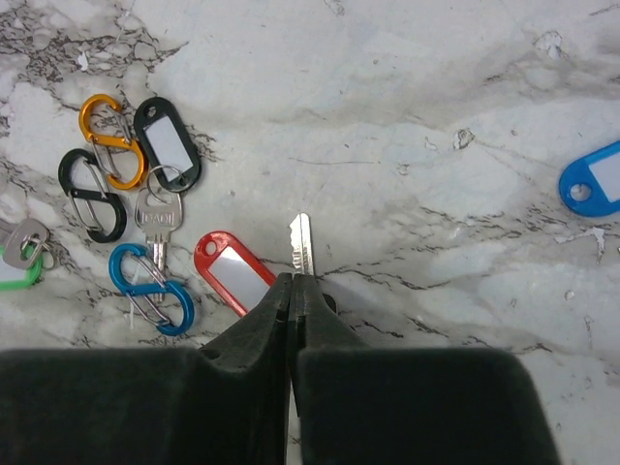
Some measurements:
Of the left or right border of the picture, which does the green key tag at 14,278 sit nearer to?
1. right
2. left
2
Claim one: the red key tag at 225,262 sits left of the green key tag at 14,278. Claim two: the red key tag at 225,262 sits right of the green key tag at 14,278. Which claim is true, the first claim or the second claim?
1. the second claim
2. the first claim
1
